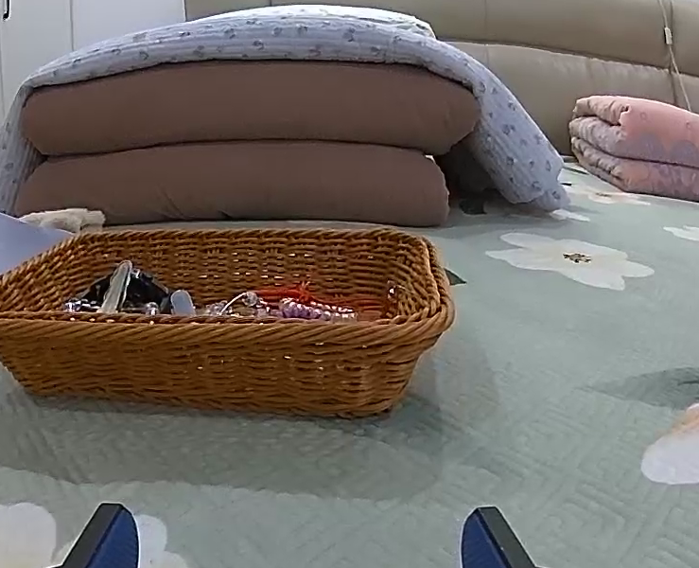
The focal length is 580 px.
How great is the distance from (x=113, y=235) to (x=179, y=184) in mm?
310

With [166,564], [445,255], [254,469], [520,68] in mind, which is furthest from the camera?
[520,68]

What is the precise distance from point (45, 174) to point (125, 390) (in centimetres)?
58.4

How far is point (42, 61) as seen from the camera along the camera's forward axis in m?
1.74

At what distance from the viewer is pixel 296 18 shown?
730 mm

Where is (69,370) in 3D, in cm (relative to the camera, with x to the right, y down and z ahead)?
(-16.0, 4.6, 30.2)

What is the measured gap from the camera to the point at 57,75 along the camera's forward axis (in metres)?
0.70

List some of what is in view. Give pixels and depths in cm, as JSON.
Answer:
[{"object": "pink blanket", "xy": [695, 155], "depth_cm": 117.5}]

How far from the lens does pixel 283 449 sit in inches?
10.94

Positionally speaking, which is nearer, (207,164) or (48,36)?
(207,164)

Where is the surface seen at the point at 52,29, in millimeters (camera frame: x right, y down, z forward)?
(-1039, -961, 1770)

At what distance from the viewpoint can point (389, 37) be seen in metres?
0.72

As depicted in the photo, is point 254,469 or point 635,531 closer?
point 635,531

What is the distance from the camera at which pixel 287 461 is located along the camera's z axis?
0.27 m

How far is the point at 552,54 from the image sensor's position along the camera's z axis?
1.68 metres

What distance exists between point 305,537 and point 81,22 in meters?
2.26

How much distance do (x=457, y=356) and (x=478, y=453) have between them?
109mm

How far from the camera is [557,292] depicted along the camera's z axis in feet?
1.70
